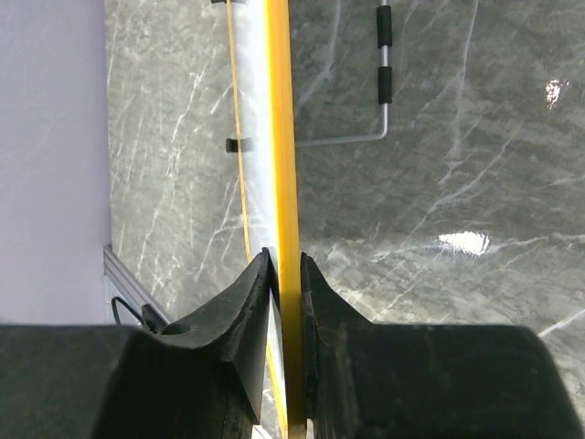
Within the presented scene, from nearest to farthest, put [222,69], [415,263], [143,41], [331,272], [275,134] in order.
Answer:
1. [275,134]
2. [415,263]
3. [331,272]
4. [222,69]
5. [143,41]

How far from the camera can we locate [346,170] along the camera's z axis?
311 millimetres

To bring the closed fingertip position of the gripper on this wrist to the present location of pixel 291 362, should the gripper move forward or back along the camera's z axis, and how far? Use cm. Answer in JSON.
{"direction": "back", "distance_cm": 3.9}

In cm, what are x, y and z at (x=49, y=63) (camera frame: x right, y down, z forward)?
(-40.0, -24.7, 56.8)

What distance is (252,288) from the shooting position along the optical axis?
10.3cm

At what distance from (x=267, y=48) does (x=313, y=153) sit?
0.771 feet

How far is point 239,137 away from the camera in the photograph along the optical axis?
15.44 inches

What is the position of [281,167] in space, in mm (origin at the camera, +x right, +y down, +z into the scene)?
(-5, -14, 103)

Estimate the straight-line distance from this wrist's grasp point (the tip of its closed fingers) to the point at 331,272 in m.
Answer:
0.202

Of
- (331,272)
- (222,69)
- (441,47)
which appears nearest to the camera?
(441,47)

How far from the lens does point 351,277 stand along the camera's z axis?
330 mm

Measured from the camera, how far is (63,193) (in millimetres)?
669

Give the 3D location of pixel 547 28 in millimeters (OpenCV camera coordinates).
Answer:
(140, -107, 200)

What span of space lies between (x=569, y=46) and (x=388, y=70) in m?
0.110

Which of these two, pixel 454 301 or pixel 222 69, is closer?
pixel 454 301

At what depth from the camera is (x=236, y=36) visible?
0.362 m

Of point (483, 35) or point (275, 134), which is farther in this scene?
point (483, 35)

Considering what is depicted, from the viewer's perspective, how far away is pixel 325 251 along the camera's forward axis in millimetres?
345

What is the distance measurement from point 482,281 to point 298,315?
0.193 metres

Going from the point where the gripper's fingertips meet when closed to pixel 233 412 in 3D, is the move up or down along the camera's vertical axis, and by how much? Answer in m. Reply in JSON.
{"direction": "down", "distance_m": 0.019}

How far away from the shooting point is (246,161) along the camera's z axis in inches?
14.80

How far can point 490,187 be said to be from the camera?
0.236m

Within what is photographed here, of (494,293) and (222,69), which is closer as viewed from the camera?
(494,293)

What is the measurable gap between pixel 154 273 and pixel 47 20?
0.428 m

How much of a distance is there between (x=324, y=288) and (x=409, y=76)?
21.1cm

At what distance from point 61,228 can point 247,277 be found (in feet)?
2.412

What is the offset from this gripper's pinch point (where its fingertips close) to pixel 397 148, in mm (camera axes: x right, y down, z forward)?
(80, -71, 126)
